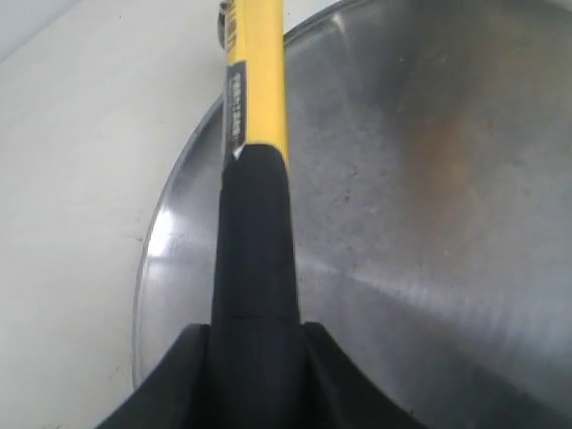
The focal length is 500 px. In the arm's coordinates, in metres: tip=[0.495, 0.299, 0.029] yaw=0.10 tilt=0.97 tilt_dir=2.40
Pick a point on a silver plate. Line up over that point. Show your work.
Silver plate: pixel (429, 106)
Going straight down, the gripper lands at: (370, 368)
Offset right in the image ~ 0.027 m
Offset up in the image ~ 0.085 m
Image right, in the arm's axes = (cos(yaw), sin(yaw)) = (cos(0.10), sin(0.10)) = (0.995, 0.100)
Image up, in the arm's axes = (-sin(yaw), cos(yaw)) = (-0.100, 0.995)
Move = offset right * image right + offset up * image up = 0.027 * (0.995, 0.100) + 0.085 * (-0.100, 0.995) = (0.018, 0.087) m
New position = tip + move = (0.495, 0.299) + (0.018, 0.087) = (0.513, 0.386) m
Length of the move = sqrt(0.018**2 + 0.087**2) = 0.089 m
Already lined up (within 0.02 m)? 0.089 >= 0.02, so no
